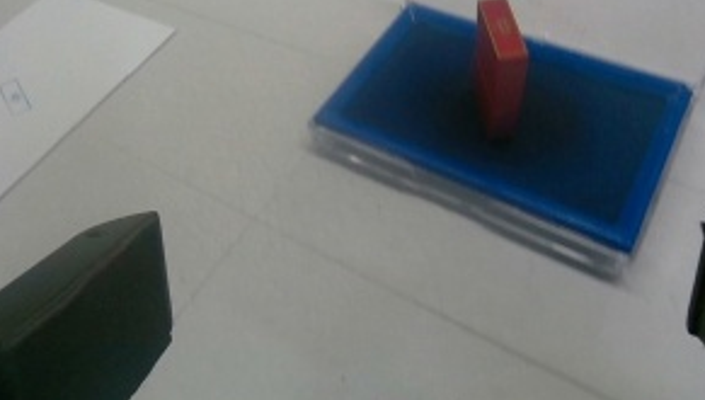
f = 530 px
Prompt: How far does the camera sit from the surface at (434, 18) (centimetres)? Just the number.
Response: 24.5

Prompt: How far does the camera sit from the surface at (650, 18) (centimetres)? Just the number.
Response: 24.7

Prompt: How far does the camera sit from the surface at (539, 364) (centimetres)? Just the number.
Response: 17.2

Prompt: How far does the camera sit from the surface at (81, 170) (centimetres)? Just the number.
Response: 25.0

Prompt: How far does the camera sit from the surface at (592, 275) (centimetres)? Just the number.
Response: 18.6

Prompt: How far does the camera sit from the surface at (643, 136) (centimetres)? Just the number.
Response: 19.7

